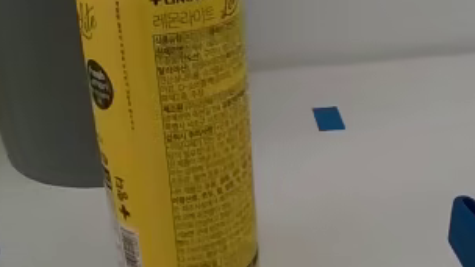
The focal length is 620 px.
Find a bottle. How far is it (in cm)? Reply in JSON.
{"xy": [160, 13], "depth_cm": 20.9}
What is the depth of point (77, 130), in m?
0.366
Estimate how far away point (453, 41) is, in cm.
55.6
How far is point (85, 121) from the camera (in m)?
0.363
